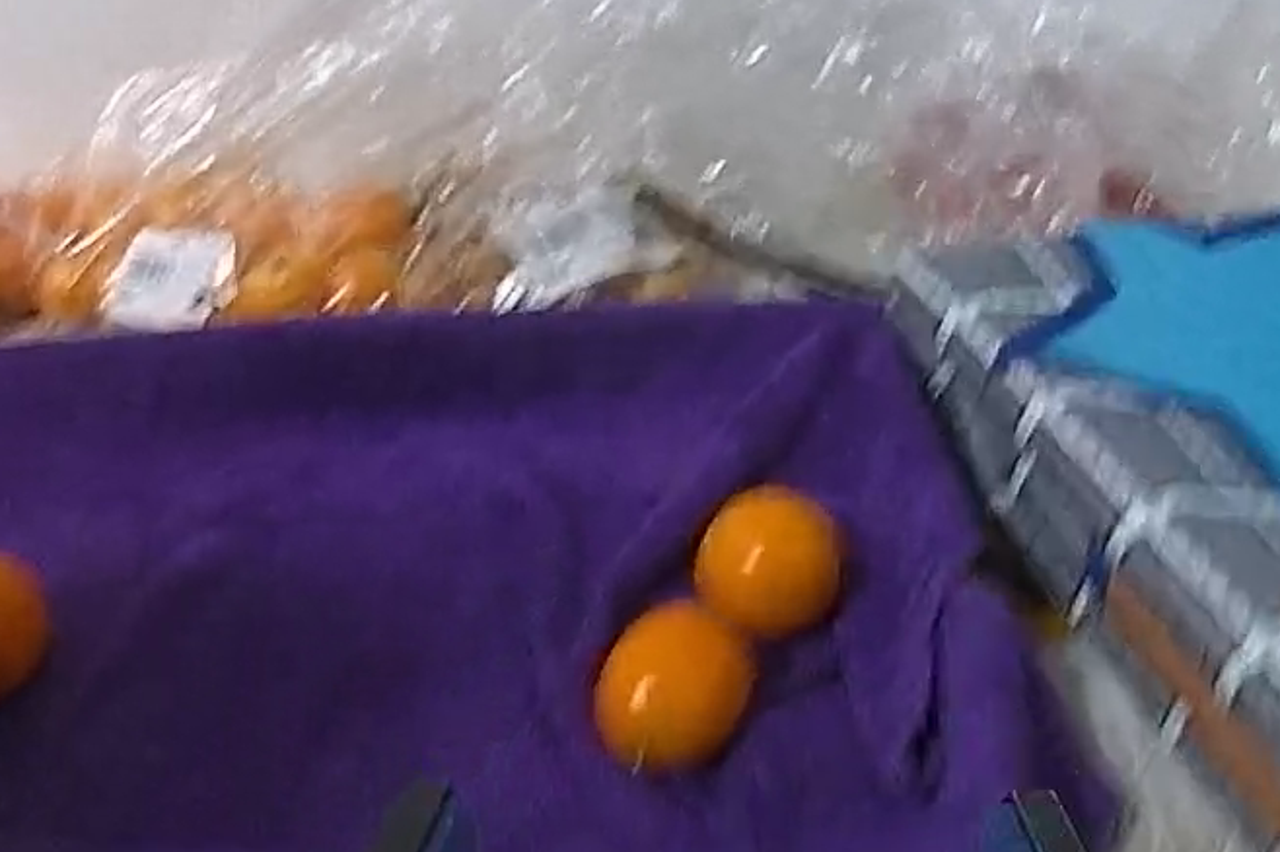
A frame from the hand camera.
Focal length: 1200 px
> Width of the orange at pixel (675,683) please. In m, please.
That'd be about 0.030 meters.
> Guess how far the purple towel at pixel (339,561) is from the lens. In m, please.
Its depth is about 0.313 meters.
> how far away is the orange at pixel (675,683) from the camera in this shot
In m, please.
About 0.245 meters from the camera.
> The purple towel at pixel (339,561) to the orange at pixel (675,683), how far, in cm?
I'd say 11.8 centimeters.
